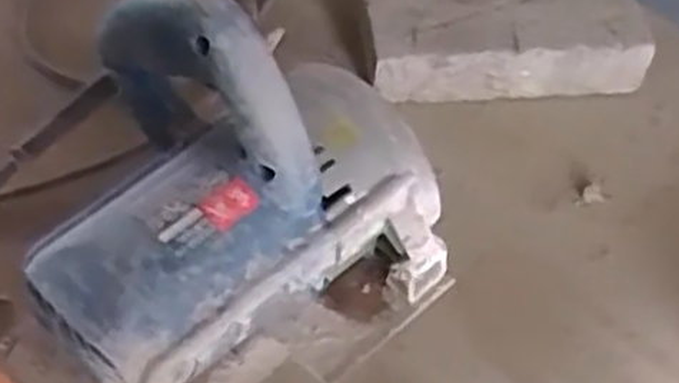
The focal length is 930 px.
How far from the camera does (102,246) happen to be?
1.401 feet

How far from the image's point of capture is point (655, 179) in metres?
0.64

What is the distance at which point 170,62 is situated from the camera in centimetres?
43.9

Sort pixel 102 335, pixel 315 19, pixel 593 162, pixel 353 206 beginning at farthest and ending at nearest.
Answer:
pixel 315 19 → pixel 593 162 → pixel 353 206 → pixel 102 335

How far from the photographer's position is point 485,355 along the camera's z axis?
537 mm

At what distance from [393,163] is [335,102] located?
0.146 feet

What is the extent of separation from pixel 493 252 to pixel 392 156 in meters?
0.14

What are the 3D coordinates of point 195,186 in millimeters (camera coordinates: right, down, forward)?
(-69, -2, 444)

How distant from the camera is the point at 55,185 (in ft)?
1.96

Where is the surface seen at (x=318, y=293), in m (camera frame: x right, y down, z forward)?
(-0.012, 0.056, 0.507)

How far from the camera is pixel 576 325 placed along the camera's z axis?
561 millimetres

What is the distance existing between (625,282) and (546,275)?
0.05 m

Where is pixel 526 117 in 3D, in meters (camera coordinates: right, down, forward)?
(0.135, -0.053, 0.678)

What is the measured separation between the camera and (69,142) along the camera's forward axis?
1.967 feet

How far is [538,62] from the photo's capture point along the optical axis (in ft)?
2.19

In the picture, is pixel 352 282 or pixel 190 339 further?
pixel 352 282

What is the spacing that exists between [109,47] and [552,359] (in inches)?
11.94

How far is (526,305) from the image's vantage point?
565mm

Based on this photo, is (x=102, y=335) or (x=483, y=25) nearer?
(x=102, y=335)

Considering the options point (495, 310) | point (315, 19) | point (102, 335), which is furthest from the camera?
point (315, 19)

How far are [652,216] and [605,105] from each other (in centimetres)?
10.0

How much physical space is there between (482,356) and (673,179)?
0.687 feet

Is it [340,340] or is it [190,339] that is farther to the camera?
[340,340]
